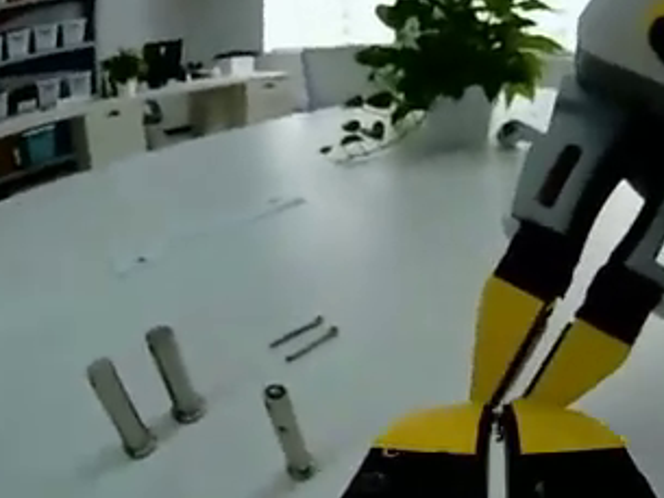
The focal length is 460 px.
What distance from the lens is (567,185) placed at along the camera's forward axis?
13.9 centimetres

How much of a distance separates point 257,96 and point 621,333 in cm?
327.2

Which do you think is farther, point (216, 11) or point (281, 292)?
point (216, 11)

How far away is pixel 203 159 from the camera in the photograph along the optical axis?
0.958m

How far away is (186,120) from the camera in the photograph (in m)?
4.227

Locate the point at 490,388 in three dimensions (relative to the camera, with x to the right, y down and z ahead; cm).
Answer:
(4.7, 4.5, 13.4)

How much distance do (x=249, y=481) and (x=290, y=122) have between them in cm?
111.9

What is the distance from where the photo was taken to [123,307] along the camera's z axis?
436mm

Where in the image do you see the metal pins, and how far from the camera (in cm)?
[290,431], 23.1 cm

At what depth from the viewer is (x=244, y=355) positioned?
359 millimetres

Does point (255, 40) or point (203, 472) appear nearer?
point (203, 472)

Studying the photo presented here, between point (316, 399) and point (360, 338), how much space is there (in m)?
0.074

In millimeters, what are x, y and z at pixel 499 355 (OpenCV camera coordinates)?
(51, 34, 135)

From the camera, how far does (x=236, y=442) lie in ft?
0.911

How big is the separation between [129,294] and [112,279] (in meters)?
0.053

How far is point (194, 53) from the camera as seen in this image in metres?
5.140

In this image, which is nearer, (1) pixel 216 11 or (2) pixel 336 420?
(2) pixel 336 420

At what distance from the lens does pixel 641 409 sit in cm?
23.9
